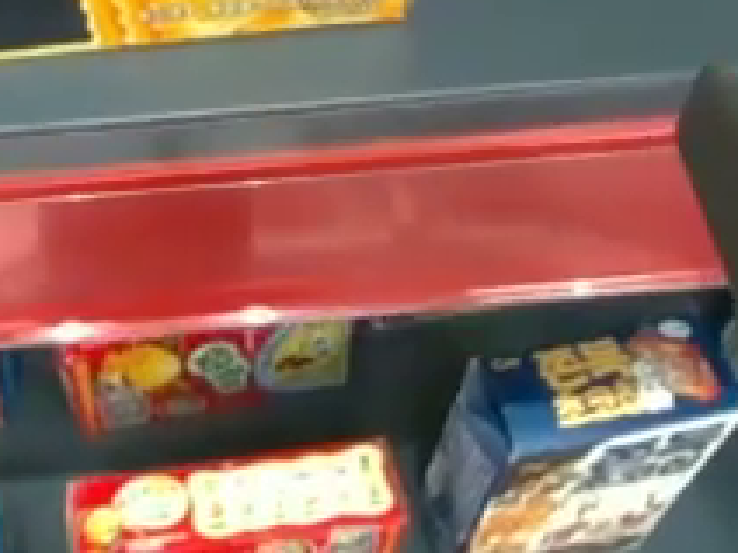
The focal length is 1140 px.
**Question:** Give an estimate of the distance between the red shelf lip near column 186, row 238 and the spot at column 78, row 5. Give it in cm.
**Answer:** 5.1 cm

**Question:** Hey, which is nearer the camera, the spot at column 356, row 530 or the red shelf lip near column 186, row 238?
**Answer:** The red shelf lip near column 186, row 238

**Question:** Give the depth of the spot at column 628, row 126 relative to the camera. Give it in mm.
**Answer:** 238 mm

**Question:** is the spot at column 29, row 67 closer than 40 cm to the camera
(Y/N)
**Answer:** Y

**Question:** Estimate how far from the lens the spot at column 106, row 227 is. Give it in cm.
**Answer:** 22.2 cm

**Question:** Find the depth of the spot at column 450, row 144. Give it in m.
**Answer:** 0.230 m

